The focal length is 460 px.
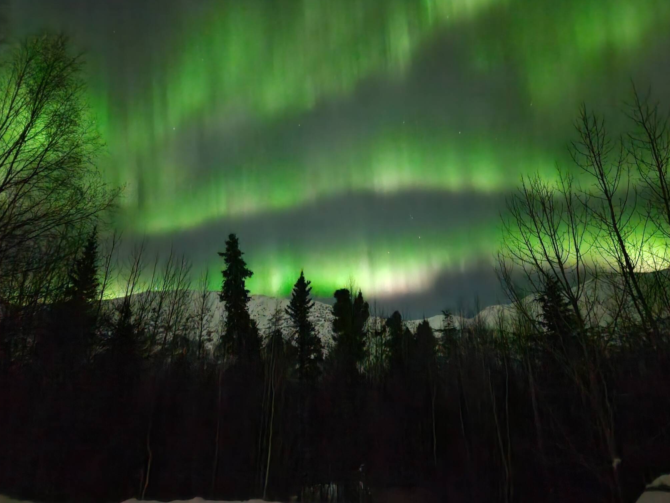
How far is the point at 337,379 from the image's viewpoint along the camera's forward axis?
46.3 meters

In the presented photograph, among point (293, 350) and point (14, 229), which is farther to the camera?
point (293, 350)

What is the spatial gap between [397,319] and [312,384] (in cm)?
1413

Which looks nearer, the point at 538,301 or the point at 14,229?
the point at 14,229

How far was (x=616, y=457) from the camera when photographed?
1102 centimetres

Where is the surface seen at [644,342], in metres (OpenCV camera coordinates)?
(7.89, 2.33, 11.73)

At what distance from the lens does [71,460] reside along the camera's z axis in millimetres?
21743

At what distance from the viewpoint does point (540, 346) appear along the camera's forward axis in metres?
15.2

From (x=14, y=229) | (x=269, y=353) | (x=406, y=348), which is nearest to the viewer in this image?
(x=14, y=229)

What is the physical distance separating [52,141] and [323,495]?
31.9m

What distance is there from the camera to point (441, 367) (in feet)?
150

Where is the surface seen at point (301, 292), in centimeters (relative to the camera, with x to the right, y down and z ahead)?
(-415, 501, 5652)

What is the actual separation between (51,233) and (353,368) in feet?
131

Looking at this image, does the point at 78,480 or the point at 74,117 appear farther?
the point at 78,480

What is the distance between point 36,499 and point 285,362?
2896 centimetres

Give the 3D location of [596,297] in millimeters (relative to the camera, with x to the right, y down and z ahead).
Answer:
(6695, 1193, 11819)

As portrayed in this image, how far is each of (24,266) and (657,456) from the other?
17088 mm

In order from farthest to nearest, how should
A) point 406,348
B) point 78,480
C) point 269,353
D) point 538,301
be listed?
1. point 406,348
2. point 269,353
3. point 78,480
4. point 538,301

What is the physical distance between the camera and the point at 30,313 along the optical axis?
41.8ft

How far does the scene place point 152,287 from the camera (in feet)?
104

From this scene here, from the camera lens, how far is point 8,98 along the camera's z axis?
38.0 ft

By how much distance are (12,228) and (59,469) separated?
14.5 m

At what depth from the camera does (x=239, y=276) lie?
153ft
